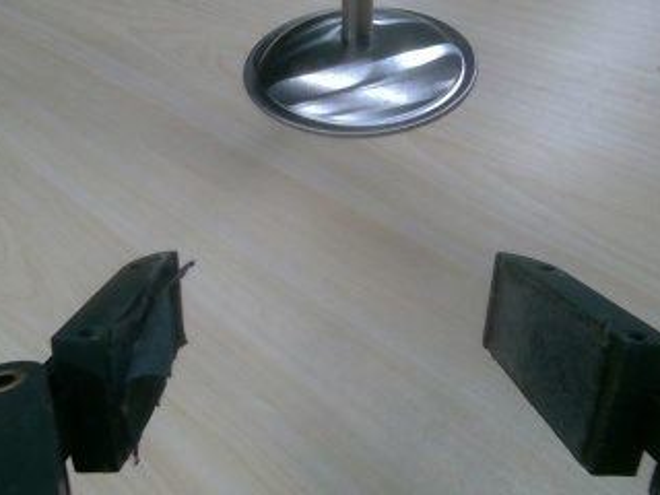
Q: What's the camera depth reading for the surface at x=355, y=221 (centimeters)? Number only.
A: 21.8
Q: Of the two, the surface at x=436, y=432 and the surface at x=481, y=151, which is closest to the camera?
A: surface at x=436, y=432
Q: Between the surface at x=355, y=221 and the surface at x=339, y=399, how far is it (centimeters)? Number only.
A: 8.6
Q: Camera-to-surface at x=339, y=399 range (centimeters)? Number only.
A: 16.9
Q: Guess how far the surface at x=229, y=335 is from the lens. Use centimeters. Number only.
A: 18.5
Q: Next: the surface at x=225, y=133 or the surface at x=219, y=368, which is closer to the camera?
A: surface at x=219, y=368
